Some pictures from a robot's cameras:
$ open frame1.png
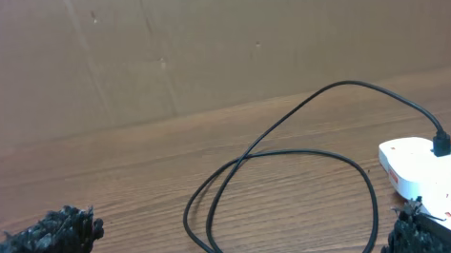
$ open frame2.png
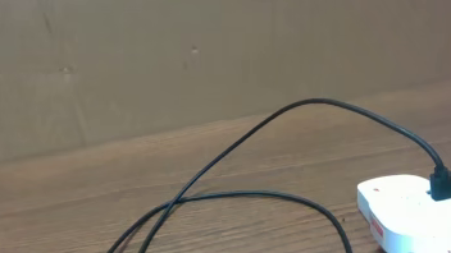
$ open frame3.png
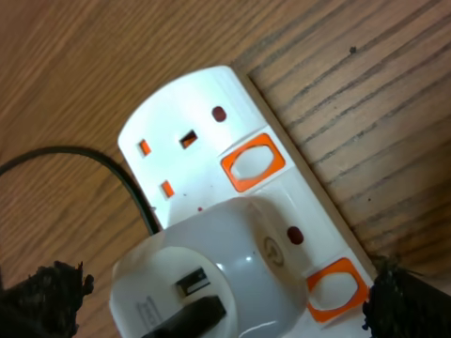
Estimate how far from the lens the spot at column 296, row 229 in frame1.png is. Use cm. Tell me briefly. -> Roughly 32.5 centimetres.
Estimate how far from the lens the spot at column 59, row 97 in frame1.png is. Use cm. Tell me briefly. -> Its depth is about 66.8 centimetres.
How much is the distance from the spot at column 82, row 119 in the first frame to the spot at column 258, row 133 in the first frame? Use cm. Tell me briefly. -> 40.2 centimetres
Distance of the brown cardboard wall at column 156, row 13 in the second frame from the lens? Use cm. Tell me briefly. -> The depth is 57.8 centimetres.
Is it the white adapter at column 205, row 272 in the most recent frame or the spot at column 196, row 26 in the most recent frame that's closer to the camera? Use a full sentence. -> It looks like the white adapter at column 205, row 272 in the most recent frame is nearer.
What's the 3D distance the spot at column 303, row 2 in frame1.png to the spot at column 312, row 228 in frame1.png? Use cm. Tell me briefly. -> Roughly 41.0 centimetres in a straight line.
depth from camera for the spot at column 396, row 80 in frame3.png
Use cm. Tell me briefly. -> It's roughly 11.4 centimetres from the lens.
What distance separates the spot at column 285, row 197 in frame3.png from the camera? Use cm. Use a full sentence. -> The camera is 11.3 centimetres from the spot at column 285, row 197 in frame3.png.
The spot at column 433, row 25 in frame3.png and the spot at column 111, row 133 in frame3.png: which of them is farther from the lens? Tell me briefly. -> The spot at column 111, row 133 in frame3.png, I'd say.
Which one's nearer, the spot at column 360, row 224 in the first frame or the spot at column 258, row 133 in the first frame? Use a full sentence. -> The nearer one is the spot at column 360, row 224 in the first frame.
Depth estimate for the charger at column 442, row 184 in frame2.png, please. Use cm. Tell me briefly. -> The depth is 30.5 centimetres.
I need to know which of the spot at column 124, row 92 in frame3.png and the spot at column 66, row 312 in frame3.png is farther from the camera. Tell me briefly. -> Looks like the spot at column 124, row 92 in frame3.png.
